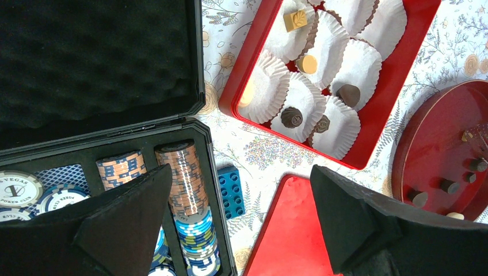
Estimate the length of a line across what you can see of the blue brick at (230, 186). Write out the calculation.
Real size ≈ 6.6 cm
Endpoints: (226, 166), (236, 216)
Size in the image = √((236 − 226)² + (216 − 166)²) = 51 px
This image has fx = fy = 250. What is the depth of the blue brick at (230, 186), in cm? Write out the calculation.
Depth = focal length × real size / size in the image = 250 × 6.6 / 51 = 32.4 cm
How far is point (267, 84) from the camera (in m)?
0.314
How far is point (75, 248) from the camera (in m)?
0.064
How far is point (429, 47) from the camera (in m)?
0.405
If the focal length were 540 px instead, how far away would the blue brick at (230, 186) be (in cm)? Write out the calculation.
Depth = focal length × real size / size in the image = 540 × 6.6 / 51 = 69.9 cm
